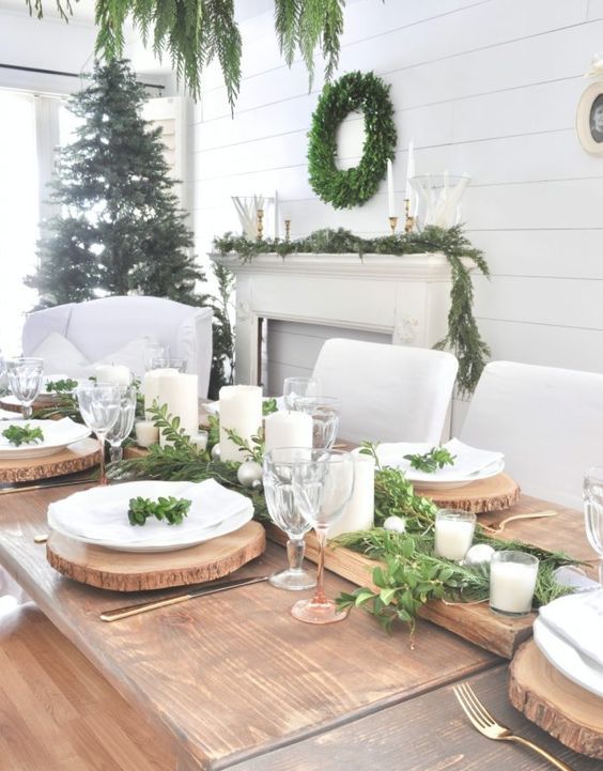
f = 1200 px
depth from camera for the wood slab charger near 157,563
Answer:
Roughly 157 cm
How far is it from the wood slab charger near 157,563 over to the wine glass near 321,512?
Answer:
Roughly 24 cm
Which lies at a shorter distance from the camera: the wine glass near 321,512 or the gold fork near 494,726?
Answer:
The gold fork
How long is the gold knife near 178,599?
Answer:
Roughly 21 cm
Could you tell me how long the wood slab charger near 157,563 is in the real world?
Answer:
Roughly 27 cm
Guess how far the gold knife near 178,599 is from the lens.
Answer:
Roughly 153 cm
